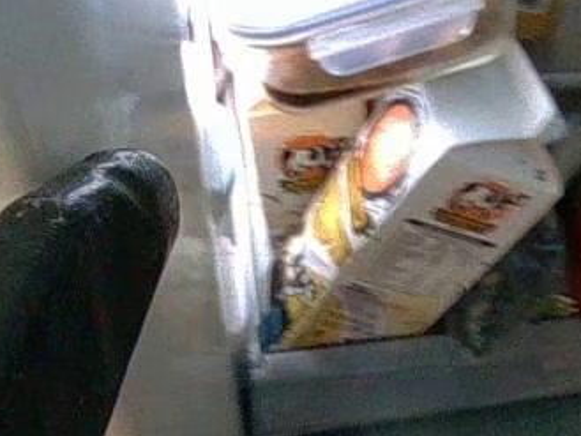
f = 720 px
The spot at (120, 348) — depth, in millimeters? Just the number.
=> 92
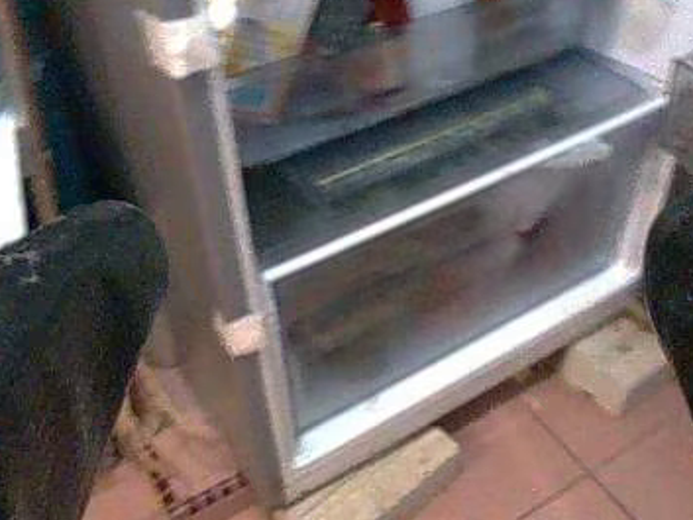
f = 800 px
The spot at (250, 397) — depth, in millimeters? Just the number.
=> 713
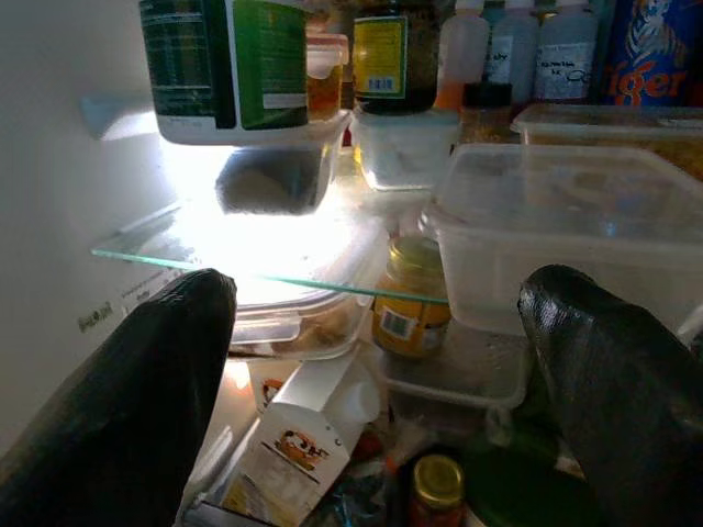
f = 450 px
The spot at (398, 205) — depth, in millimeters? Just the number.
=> 352
